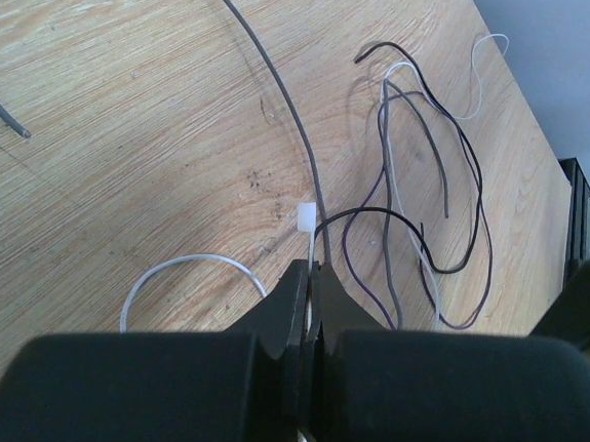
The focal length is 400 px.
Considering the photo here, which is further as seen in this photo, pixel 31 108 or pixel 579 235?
pixel 579 235

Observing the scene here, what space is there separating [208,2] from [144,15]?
0.136ft

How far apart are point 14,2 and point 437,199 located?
281 mm

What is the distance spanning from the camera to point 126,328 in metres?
0.150

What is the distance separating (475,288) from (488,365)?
32.6 centimetres

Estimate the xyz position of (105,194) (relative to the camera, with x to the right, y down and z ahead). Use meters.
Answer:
(-0.073, -0.010, 0.156)

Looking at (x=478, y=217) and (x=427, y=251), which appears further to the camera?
(x=478, y=217)

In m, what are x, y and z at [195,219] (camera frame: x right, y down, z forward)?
(-0.044, 0.000, 0.178)

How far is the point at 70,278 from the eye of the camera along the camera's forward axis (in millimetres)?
142

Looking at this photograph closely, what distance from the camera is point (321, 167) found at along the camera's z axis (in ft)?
0.782

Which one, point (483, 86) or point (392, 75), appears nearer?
point (392, 75)

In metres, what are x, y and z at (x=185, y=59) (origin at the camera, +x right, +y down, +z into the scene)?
(-0.053, -0.077, 0.194)

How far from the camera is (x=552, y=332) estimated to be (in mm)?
189

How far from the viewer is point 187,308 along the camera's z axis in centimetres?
16.6

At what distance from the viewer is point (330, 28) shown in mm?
278

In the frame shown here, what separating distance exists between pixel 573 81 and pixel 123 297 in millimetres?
653

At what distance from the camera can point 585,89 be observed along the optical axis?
555 mm

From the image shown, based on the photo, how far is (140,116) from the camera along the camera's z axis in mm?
173

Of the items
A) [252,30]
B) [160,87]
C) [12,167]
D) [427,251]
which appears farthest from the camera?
[427,251]

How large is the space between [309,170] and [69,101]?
122 mm

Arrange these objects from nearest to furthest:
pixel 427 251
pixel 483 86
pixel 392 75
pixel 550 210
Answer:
pixel 427 251
pixel 392 75
pixel 483 86
pixel 550 210

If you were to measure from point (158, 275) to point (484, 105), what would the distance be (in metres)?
0.402

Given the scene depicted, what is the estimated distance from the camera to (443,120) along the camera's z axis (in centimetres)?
35.7
